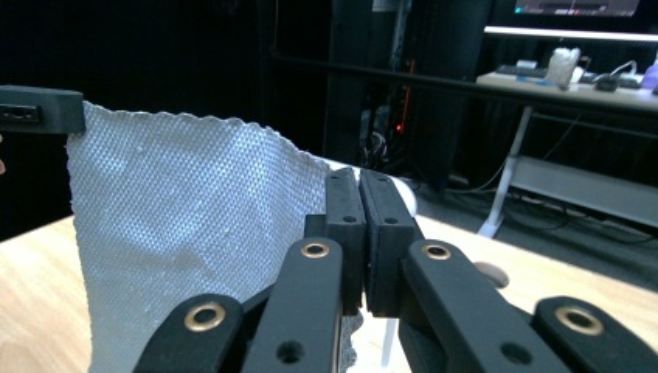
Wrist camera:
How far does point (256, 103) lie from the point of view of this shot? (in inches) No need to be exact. 60
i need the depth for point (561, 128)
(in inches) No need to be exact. 63
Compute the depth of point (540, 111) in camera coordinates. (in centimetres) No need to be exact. 160
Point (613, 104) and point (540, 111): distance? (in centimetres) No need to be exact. 86
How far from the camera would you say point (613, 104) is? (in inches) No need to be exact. 32
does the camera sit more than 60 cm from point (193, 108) Yes.
